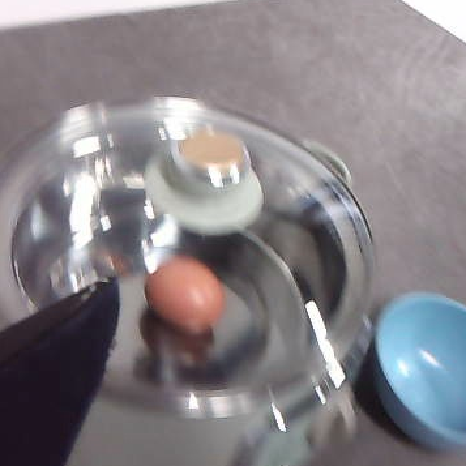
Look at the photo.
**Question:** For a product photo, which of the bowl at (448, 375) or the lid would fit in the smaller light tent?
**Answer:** The bowl

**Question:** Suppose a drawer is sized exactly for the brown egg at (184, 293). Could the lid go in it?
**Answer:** No

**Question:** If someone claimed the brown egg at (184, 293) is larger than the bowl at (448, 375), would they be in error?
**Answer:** Yes

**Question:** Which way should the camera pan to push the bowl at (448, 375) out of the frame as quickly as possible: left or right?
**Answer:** Left

